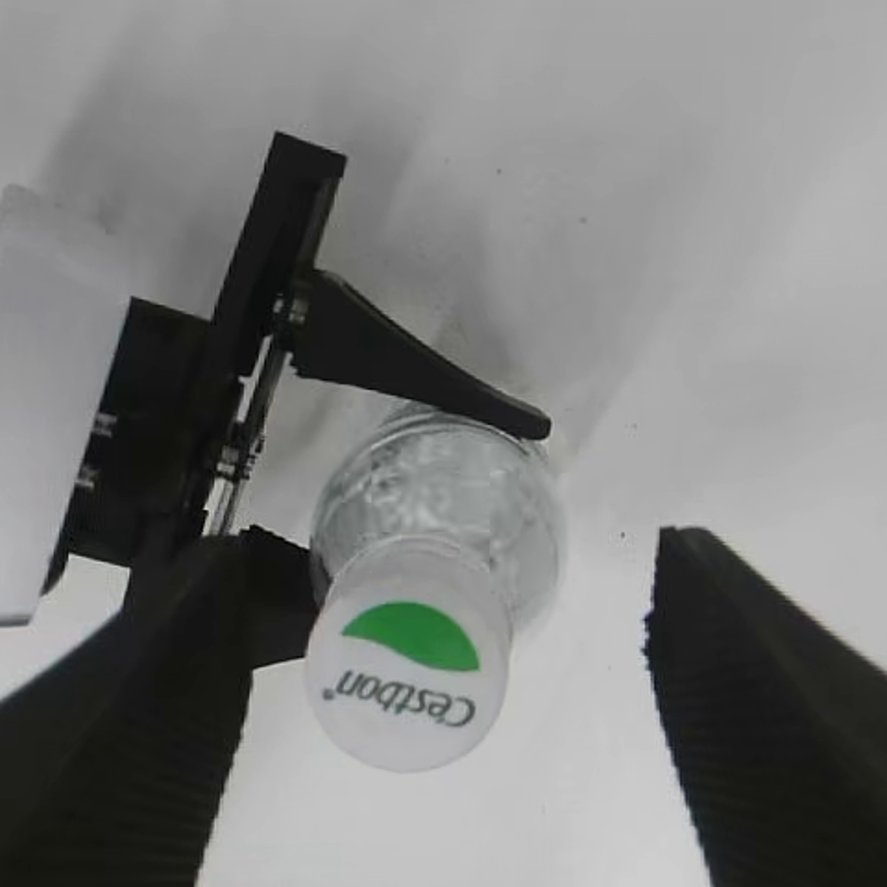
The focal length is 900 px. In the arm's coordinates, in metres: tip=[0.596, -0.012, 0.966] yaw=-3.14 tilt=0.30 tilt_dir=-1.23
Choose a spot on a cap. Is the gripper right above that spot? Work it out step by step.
Cap: at (409, 658)
Where the gripper would land: (466, 554)
Offset right in the picture ≈ -0.007 m
Offset up in the picture ≈ -0.013 m
Picture right, in the arm's axes = (cos(yaw), sin(yaw)) = (cos(-3.14), sin(-3.14)) = (-1.000, -0.002)
Picture up, in the arm's axes = (-sin(yaw), cos(yaw)) = (0.002, -1.000)
Move = offset right * picture right + offset up * picture up = -0.007 * (-1.000, -0.002) + (-0.013) * (0.002, -1.000) = (0.007, 0.013) m
Goal = tip + move = (0.596, -0.012) + (0.007, 0.013) = (0.603, 0.001) m
Distance to move = sqrt(0.007^2 + 0.013^2) = 0.015 m
Lined up (within 0.02 m)? 0.015 < 0.02, so yes
